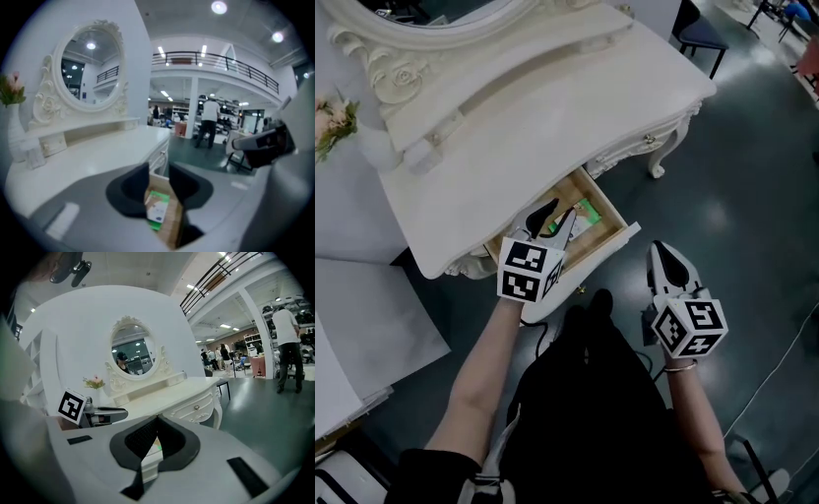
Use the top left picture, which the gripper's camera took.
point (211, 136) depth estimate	194 cm
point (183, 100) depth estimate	425 cm
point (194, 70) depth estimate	222 cm
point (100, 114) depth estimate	42 cm
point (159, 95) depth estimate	442 cm
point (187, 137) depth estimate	268 cm
